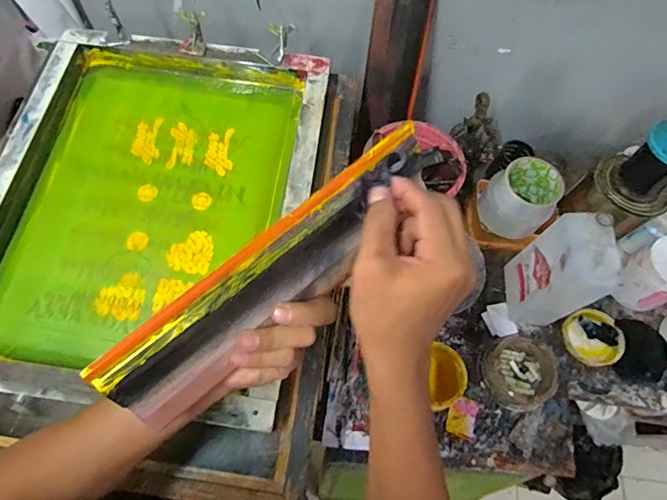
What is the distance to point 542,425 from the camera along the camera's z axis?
0.66m

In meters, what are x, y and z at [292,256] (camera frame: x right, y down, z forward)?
(-0.030, 0.004, 0.317)

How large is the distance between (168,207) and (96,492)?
34.5cm

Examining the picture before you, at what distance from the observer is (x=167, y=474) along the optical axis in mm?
481

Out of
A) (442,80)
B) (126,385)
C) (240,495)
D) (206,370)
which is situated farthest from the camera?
(442,80)

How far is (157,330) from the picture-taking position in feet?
0.94

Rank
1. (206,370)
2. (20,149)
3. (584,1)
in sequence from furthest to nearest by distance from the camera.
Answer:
(584,1) → (20,149) → (206,370)

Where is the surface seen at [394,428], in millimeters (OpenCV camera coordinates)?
(41, 120, 312)

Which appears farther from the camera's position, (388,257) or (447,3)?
(447,3)

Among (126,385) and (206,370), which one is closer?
(126,385)

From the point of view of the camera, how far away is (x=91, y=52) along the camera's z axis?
2.105ft

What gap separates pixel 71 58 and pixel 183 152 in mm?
231

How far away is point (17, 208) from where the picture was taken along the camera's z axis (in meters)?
0.56

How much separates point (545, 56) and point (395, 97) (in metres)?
0.26

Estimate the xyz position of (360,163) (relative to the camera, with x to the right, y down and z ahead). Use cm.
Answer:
(1.9, -6.4, 32.2)

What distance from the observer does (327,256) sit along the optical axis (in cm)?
34.5

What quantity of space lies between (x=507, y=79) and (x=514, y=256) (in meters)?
0.33

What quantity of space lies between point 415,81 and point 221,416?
59.3 centimetres

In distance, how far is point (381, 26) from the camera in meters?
0.69

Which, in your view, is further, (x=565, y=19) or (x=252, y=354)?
(x=565, y=19)

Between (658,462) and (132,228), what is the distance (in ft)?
5.31

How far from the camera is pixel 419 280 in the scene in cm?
28.3

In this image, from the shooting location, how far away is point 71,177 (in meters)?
0.59
